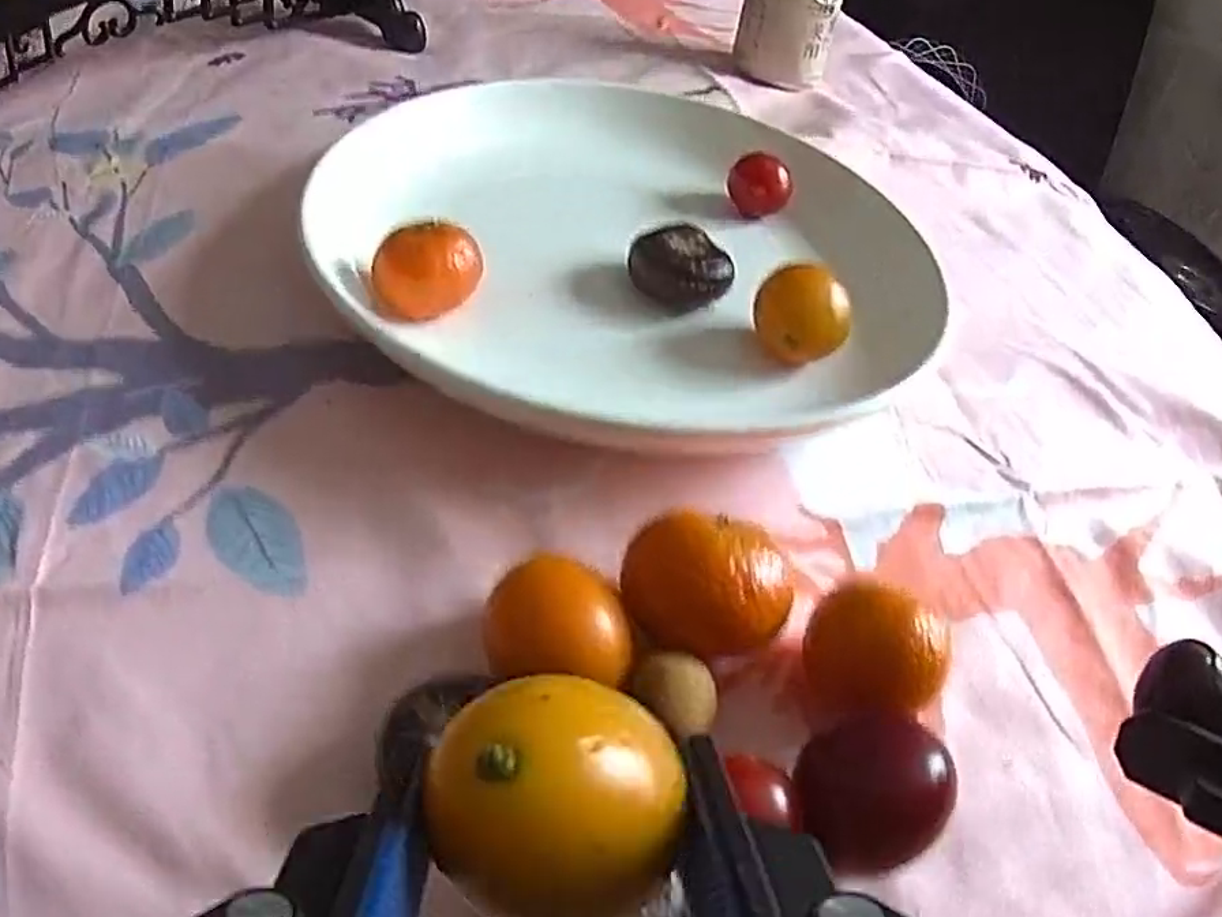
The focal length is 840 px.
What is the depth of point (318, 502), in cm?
24.4
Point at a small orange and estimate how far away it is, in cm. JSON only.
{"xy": [705, 584], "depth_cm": 20.0}
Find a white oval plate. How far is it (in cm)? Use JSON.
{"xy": [554, 172], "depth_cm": 36.3}
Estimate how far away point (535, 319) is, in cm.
29.6
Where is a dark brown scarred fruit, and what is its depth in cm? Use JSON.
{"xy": [675, 265], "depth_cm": 29.6}
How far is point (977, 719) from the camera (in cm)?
21.9
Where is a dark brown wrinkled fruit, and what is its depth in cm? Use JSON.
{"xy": [1191, 684], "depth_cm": 14.6}
